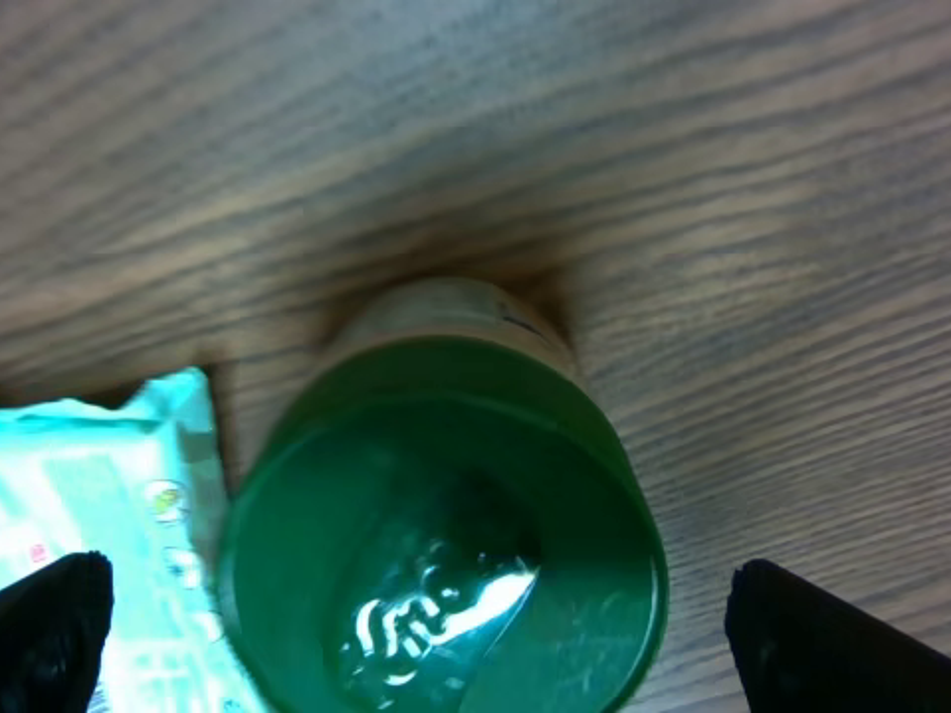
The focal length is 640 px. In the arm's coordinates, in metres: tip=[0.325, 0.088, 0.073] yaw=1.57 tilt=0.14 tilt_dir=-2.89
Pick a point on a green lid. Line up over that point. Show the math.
Green lid: pixel (444, 571)
Spot straight below the gripper: (422, 590)
Gap right in the image ~ 0.003 m
Gap up in the image ~ 0.006 m
Image right, in the arm's axes = (cos(yaw), sin(yaw)) = (cos(1.57), sin(1.57)) = (0.001, 1.000)
Image up, in the arm's axes = (-sin(yaw), cos(yaw)) = (-1.000, 0.001)
Move = gap right * image right + gap up * image up = 0.003 * (0.001, 1.000) + 0.006 * (-1.000, 0.001) = (-0.006, 0.003) m
Target = tip + move = (0.325, 0.088) + (-0.006, 0.003) = (0.319, 0.091) m
Length of the move = sqrt((-0.006)**2 + 0.003**2) = 0.007 m
Lined up before moving (within 0.02 m)? 0.007 < 0.02, so yes
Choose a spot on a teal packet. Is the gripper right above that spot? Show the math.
Teal packet: pixel (66, 476)
Spot straight below the gripper: (422, 590)
Gap right in the image ~ -0.088 m
Gap up in the image ~ -0.012 m, after correcting for the viewing angle (in raw pixels, the point is above the landing spot)
Image right, in the arm's axes = (cos(yaw), sin(yaw)) = (cos(1.57), sin(1.57)) = (0.001, 1.000)
Image up, in the arm's axes = (-sin(yaw), cos(yaw)) = (-1.000, 0.001)
Move = gap right * image right + gap up * image up = -0.088 * (0.001, 1.000) + (-0.012) * (-1.000, 0.001) = (0.012, -0.088) m
Target = tip + move = (0.325, 0.088) + (0.012, -0.088) = (0.337, 0.000) m
Length of the move = sqrt(0.012**2 + (-0.088)**2) = 0.089 m
Lined up (within 0.02 m)? 0.089 >= 0.02, so no
